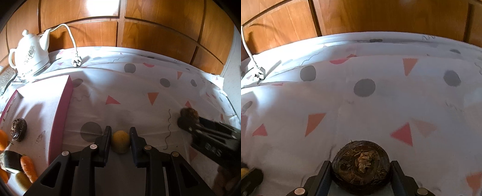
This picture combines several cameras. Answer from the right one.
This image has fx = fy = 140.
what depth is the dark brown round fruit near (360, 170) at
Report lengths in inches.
3.7 in.

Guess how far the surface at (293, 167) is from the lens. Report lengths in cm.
11.9 cm.

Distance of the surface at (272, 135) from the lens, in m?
0.152 m.

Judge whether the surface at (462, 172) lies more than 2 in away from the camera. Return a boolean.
True

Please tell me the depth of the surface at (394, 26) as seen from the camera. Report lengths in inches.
12.2 in.

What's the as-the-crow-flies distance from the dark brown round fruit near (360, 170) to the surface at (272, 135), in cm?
12.8 cm.

